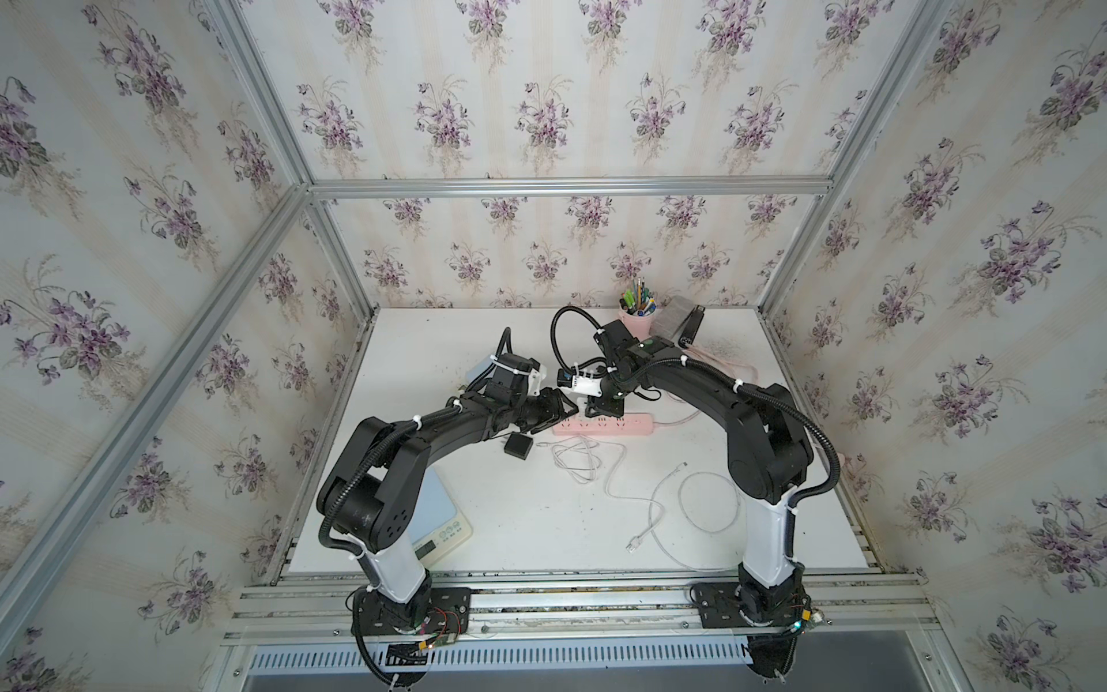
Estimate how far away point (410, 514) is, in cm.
51.0
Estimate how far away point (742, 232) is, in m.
1.08
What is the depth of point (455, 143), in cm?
91.2
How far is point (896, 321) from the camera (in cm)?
83.1
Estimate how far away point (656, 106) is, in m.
0.87
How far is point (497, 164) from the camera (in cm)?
95.6
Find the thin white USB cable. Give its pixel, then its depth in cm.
(654, 492), 88.3 cm
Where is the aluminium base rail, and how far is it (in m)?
(891, 606), 0.762 m
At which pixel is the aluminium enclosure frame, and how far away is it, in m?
(313, 187), 0.935 m
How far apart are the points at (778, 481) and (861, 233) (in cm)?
68.9
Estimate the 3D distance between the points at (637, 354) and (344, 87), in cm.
76.3
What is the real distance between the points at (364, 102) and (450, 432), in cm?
70.6
